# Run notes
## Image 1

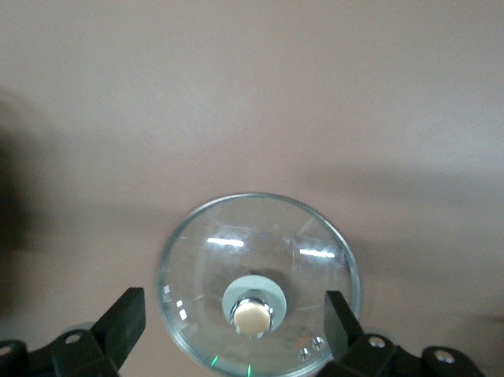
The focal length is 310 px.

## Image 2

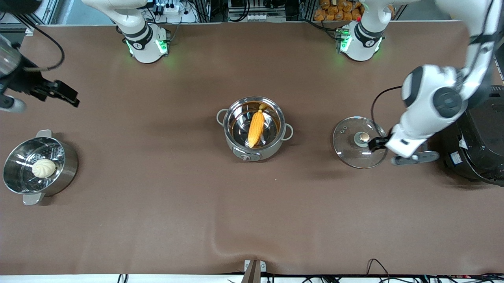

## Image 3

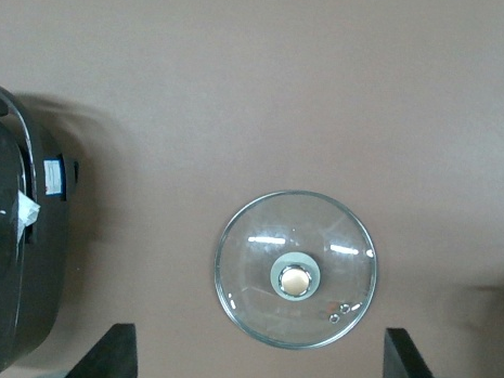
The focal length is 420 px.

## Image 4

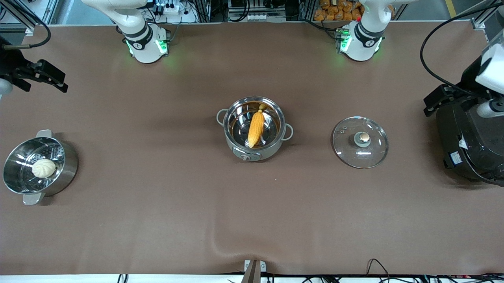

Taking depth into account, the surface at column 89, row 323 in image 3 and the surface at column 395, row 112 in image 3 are 561 millimetres apart.
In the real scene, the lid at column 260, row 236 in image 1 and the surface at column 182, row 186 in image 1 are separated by 106 millimetres, point to point.
